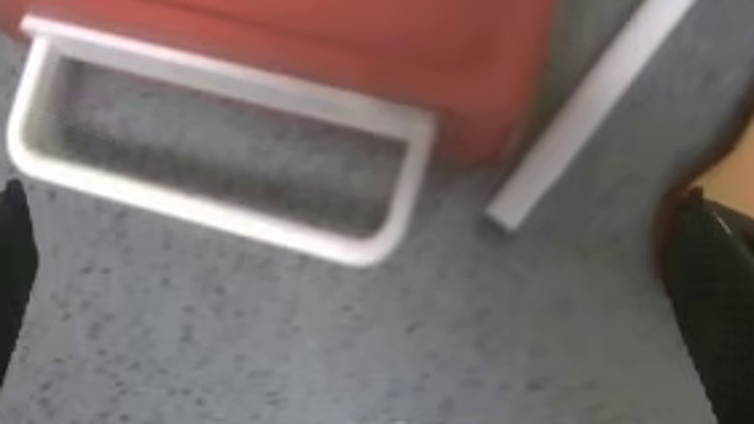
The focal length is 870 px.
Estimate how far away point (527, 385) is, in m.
0.324
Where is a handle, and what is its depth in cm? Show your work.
Location: (63, 44)
Edge pixels: (18, 93), (418, 196)
Apparent span = √((418 − 18)² + (196 − 93)²) = 413 px
Real span ≈ 14.9 cm
Depth = focal length × real span ÷ apparent span = 870 × 14.9 ÷ 413 = 31.4 cm
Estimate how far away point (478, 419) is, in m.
0.325
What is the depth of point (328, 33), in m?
0.273
